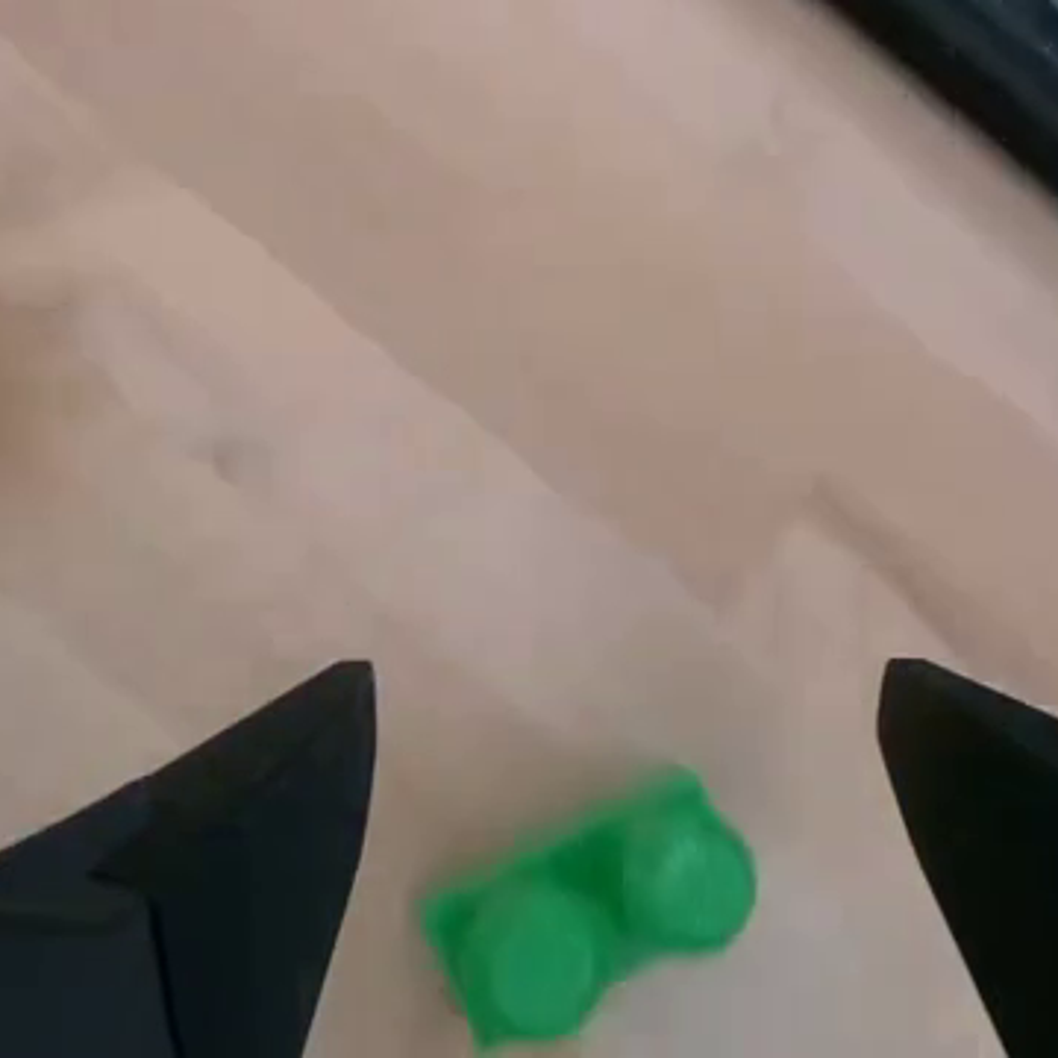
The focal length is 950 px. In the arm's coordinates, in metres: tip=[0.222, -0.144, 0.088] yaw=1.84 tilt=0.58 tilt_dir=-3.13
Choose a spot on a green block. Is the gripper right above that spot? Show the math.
Green block: pixel (592, 903)
Spot straight below the gripper: (514, 705)
Offset right in the picture ≈ 0.011 m
Offset up in the picture ≈ -0.035 m
Picture right, in the arm's axes = (cos(yaw), sin(yaw)) = (cos(1.84), sin(1.84)) = (-0.266, 0.964)
Picture up, in the arm's axes = (-sin(yaw), cos(yaw)) = (-0.964, -0.266)
Move = offset right × picture right + offset up × picture up = 0.011 × (-0.266, 0.964) + (-0.035) × (-0.964, -0.266) = (0.031, 0.020) m
Target = tip + move = (0.222, -0.144) + (0.031, 0.020) = (0.253, -0.124) m
Length of the move = √(0.031² + 0.020²) = 0.037 m
Lined up (within 0.02 m)? 0.037 ≥ 0.02, so no
